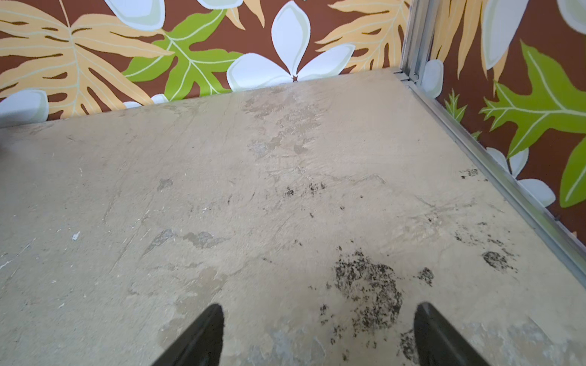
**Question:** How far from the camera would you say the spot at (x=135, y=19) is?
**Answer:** ~15.1 inches

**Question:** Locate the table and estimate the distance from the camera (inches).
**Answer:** (x=231, y=182), 11.4 inches

